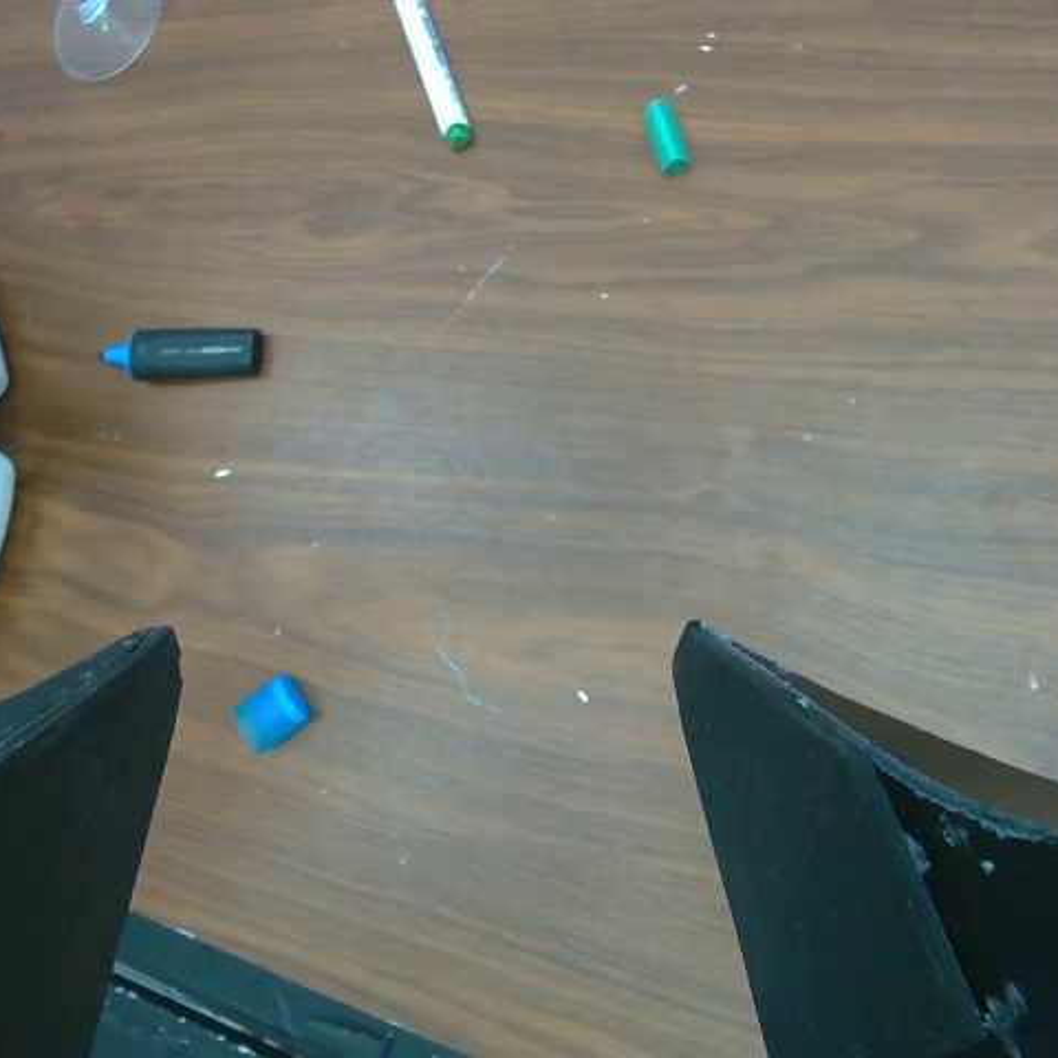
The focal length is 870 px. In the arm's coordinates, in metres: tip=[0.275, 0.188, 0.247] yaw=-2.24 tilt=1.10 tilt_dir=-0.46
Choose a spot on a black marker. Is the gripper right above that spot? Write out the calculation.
Black marker: at (197, 355)
Where the gripper would land: (639, 678)
Error right in the picture ≈ -0.210 m
Error up in the picture ≈ 0.164 m
Picture right, in the arm's axes = (cos(yaw), sin(yaw)) = (cos(-2.24), sin(-2.24)) = (-0.620, -0.784)
Picture up, in the arm's axes = (-sin(yaw), cos(yaw)) = (0.784, -0.620)
Move = error right × picture right + error up × picture up = -0.210 × (-0.620, -0.784) + 0.164 × (0.784, -0.620) = (0.259, 0.063) m
Goal = tip + move = (0.275, 0.188) + (0.259, 0.063) = (0.534, 0.251) m
Distance to move = √(0.259² + 0.063²) = 0.267 m
Lined up (within 0.02 m)? 0.267 ≥ 0.02, so no
